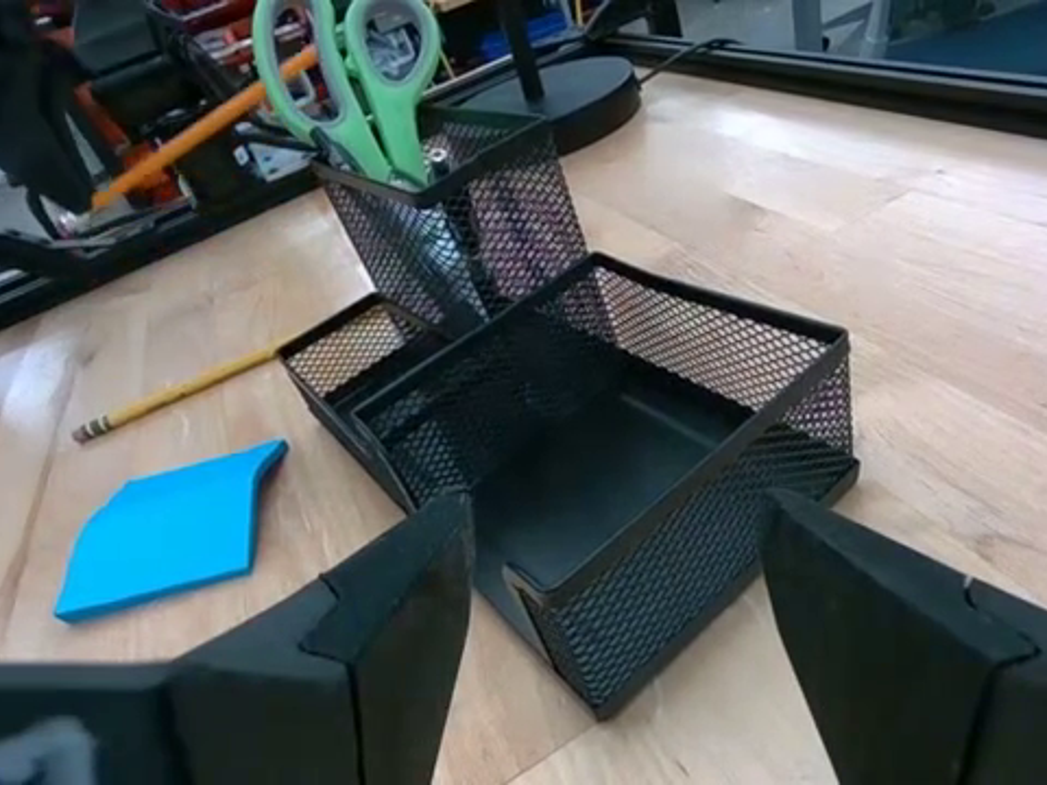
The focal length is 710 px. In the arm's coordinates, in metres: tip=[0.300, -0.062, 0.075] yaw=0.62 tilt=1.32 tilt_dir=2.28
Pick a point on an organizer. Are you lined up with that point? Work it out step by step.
Organizer: pixel (465, 243)
Going straight down, the gripper lands at: (711, 774)
Offset right in the picture ≈ -0.041 m
Offset up in the picture ≈ 0.137 m
Picture right, in the arm's axes = (cos(yaw), sin(yaw)) = (cos(0.62), sin(0.62)) = (0.814, 0.581)
Picture up, in the arm's axes = (-sin(yaw), cos(yaw)) = (-0.581, 0.814)
Move = offset right × picture right + offset up × picture up = -0.041 × (0.814, 0.581) + 0.137 × (-0.581, 0.814) = (-0.113, 0.088) m
Goal = tip + move = (0.300, -0.062) + (-0.113, 0.088) = (0.187, 0.026) m
Distance to move = √((-0.113)² + 0.088²) = 0.143 m
Lined up (within 0.02 m)? 0.143 ≥ 0.02, so no
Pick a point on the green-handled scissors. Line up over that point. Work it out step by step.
Green-handled scissors: pixel (387, 155)
Going straight down, the gripper lands at: (711, 774)
Offset right in the picture ≈ -0.075 m
Offset up in the picture ≈ 0.208 m
Picture right, in the arm's axes = (cos(yaw), sin(yaw)) = (cos(0.62), sin(0.62)) = (0.814, 0.581)
Picture up, in the arm's axes = (-sin(yaw), cos(yaw)) = (-0.581, 0.814)
Move = offset right × picture right + offset up × picture up = -0.075 × (0.814, 0.581) + 0.208 × (-0.581, 0.814) = (-0.182, 0.126) m
Goal = tip + move = (0.300, -0.062) + (-0.182, 0.126) = (0.118, 0.064) m
Distance to move = √((-0.182)² + 0.126²) = 0.221 m
Lined up before moving (within 0.02 m)? 0.221 ≥ 0.02, so no
